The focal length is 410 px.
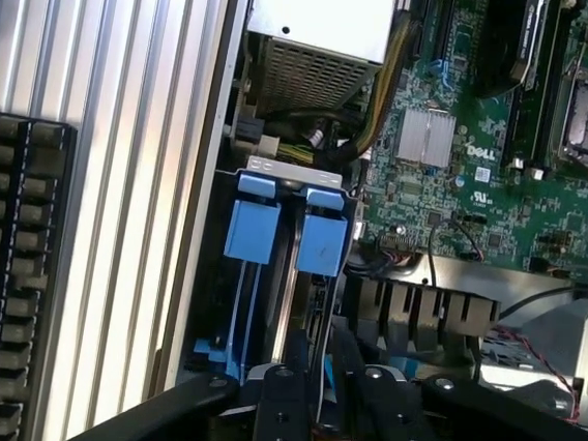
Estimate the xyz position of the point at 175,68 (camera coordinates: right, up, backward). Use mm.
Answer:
(-98, 126, -335)

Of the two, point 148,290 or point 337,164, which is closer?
point 337,164

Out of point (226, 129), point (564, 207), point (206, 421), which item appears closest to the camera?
point (206, 421)

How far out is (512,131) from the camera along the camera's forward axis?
0.345 m

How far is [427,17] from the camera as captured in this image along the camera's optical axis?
336 millimetres

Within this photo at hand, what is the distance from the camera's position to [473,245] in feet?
1.103

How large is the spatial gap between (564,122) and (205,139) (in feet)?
1.099

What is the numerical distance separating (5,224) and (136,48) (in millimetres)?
169

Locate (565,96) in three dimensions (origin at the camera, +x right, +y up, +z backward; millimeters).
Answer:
(238, 109, -355)

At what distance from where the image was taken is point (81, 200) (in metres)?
0.328

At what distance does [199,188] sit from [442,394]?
11.8cm

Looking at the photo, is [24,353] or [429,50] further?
[429,50]

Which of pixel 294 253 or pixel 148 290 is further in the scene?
pixel 148 290

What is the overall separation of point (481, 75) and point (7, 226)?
1.225 feet

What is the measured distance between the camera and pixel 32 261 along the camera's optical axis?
29.0 cm

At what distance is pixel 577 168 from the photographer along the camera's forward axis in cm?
35.9

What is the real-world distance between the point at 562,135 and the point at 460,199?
0.110 meters

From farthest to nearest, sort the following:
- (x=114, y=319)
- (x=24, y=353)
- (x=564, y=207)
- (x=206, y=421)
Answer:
(x=564, y=207) > (x=114, y=319) > (x=24, y=353) > (x=206, y=421)

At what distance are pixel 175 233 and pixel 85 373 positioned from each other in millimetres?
138

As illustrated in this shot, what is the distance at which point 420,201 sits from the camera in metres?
0.343

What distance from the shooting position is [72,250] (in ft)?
1.077

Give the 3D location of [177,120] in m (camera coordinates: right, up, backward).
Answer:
(-0.097, 0.083, -0.337)

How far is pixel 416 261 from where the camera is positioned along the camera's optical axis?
356 mm
